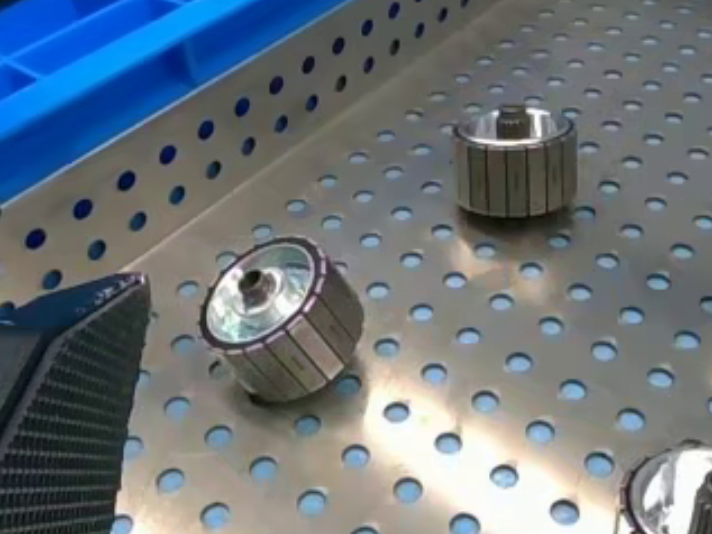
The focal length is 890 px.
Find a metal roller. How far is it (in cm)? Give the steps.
Position in the image: (281, 317)
Endpoints: (237, 261), (330, 379)
Span in the image = sqrt((330 - 237)^2 + (379 - 261)^2) = 150 px
Physical span ≈ 3.9 cm
Depth = focal length * physical span / span in the image = 890 * 3.9 / 150 = 23.1 cm
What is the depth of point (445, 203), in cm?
29.7
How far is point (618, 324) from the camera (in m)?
0.25
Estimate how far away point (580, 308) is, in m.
0.26
